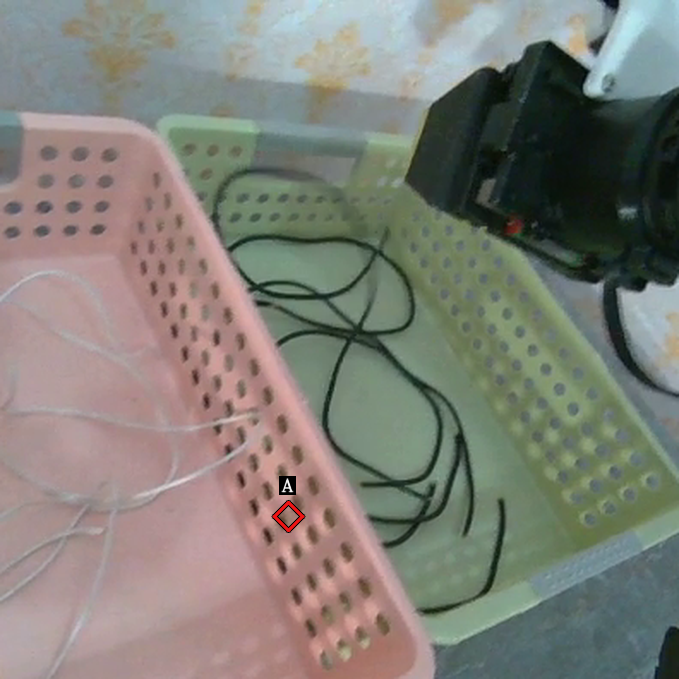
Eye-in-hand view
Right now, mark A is 195 millimeters from the gripper tips.
